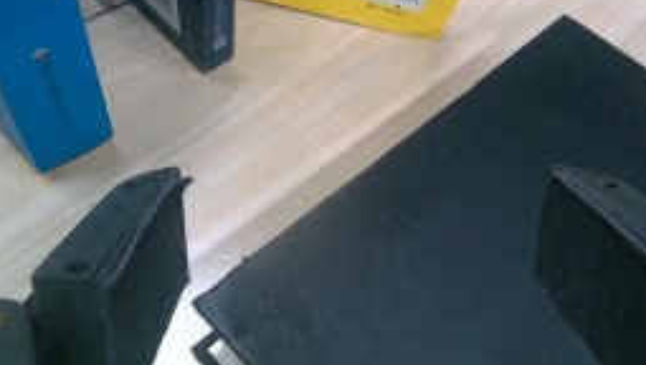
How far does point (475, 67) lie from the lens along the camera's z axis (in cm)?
27.3

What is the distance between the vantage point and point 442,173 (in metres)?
0.176

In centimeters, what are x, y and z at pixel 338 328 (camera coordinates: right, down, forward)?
(0.4, 3.6, 13.8)

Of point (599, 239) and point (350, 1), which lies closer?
point (599, 239)

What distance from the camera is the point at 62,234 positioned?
0.173m

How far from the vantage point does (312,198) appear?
0.670ft

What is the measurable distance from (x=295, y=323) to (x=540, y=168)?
0.104 meters

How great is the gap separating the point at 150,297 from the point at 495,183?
0.130 meters

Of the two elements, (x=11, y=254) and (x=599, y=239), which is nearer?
(x=599, y=239)

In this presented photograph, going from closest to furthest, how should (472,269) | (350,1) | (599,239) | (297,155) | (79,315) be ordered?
(79,315) → (599,239) → (472,269) → (297,155) → (350,1)

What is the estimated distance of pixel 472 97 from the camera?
201 millimetres

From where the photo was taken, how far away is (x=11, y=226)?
17.0 cm

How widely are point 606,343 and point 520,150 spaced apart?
0.117m

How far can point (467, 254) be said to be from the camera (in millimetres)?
161

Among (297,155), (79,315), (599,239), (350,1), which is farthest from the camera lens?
(350,1)

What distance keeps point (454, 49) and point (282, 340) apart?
195 millimetres

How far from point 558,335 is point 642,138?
101 mm

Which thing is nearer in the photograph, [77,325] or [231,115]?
[77,325]

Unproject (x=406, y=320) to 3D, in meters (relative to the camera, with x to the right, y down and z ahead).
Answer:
(0.022, 0.036, 0.144)

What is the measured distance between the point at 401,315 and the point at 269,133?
10.0cm

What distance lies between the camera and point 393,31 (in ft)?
0.897

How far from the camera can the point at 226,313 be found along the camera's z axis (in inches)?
5.26

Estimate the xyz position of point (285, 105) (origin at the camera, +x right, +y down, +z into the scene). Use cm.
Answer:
(-1.6, -3.2, 22.8)
